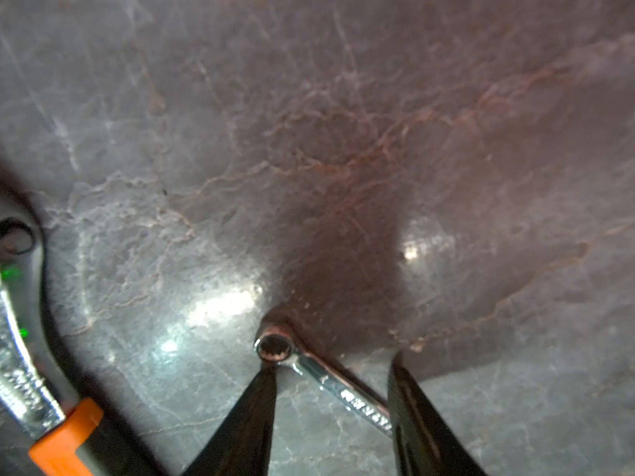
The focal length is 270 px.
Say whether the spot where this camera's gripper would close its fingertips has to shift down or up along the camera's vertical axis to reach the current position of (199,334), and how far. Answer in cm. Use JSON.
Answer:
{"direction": "up", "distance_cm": 1.9}

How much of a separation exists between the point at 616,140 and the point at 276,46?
8.9 cm

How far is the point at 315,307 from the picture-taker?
8.7 cm

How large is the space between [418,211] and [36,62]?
0.325ft

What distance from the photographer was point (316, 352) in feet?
0.307

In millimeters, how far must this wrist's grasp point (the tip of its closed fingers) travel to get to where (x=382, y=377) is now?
19

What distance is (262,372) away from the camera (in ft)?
0.302

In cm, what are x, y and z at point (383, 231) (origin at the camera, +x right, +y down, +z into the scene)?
(1.9, -0.2, 7.6)

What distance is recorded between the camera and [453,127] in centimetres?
6.6

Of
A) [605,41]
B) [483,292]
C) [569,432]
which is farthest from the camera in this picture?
[569,432]

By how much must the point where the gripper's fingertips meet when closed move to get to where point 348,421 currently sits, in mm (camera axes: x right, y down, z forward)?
(8, 18, 10)

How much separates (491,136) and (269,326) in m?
0.082

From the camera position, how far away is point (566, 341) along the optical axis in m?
0.089

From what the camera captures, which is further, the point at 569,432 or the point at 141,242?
the point at 569,432

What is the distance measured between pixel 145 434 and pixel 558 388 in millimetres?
161

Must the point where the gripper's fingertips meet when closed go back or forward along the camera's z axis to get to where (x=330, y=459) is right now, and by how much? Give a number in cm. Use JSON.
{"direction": "forward", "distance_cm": 1.9}

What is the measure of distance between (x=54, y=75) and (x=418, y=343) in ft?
0.400

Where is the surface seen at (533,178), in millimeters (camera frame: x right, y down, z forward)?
(59, -15, 70)

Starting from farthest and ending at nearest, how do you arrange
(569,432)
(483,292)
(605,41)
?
(569,432)
(483,292)
(605,41)

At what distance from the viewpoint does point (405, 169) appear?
7.0 centimetres

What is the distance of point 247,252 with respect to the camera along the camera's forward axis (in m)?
0.080

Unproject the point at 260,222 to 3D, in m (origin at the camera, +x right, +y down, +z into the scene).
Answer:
(-0.016, -0.004, 0.077)

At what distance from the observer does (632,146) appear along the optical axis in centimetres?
6.6

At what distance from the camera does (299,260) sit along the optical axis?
0.264 feet

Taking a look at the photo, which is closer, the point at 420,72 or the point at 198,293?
the point at 420,72

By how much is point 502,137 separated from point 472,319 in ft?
0.176
